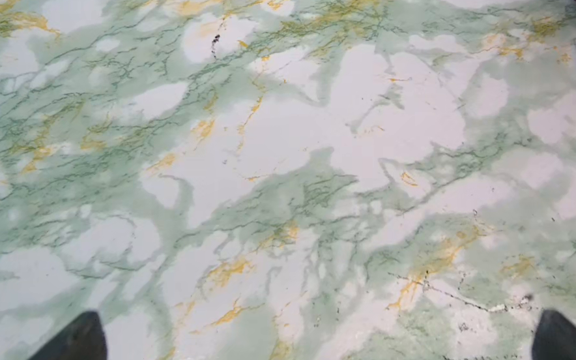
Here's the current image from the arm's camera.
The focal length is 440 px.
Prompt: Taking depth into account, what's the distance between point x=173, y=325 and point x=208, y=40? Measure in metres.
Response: 0.191 metres

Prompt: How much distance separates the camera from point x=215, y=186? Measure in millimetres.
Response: 305 millimetres

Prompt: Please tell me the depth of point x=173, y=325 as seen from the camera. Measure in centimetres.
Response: 28.3 centimetres

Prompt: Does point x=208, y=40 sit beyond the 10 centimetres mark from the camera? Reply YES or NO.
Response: YES

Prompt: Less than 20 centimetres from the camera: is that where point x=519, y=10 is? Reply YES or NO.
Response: NO

